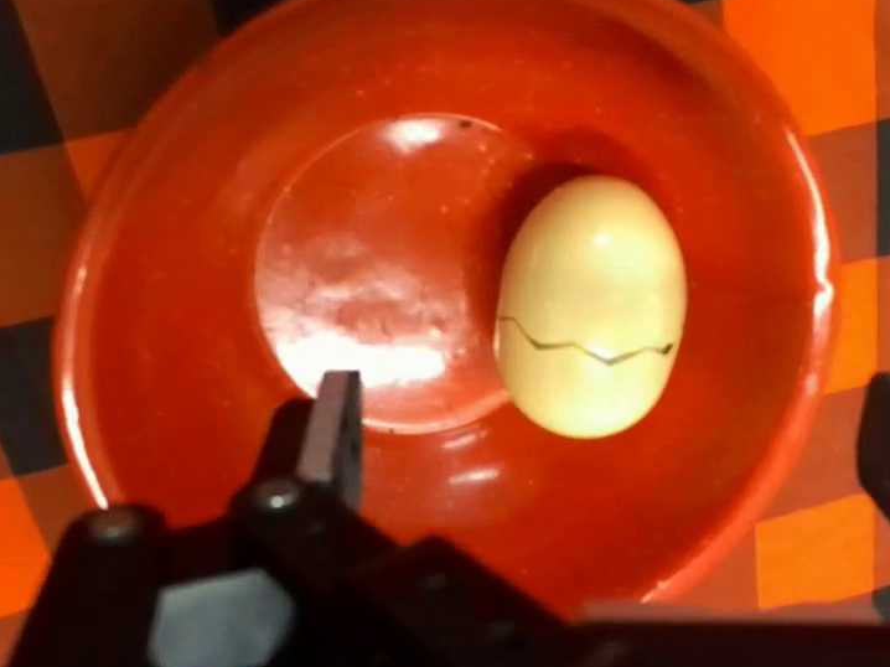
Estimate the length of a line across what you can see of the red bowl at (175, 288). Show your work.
Real size ≈ 15.6 cm
Opposite edges: (106, 185), (827, 340)
Size in the image = √((827 − 106)² + (340 − 185)²) = 737 px
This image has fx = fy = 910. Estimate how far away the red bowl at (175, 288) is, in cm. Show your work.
Depth = focal length × real size ÷ size in the image = 910 × 15.6 ÷ 737 = 19.3 cm
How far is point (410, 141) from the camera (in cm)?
22.7
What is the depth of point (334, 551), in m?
0.105
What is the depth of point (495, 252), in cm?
24.1
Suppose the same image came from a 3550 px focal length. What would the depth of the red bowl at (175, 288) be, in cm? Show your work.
Depth = focal length × real size ÷ size in the image = 3550 × 15.6 ÷ 737 = 75.1 cm
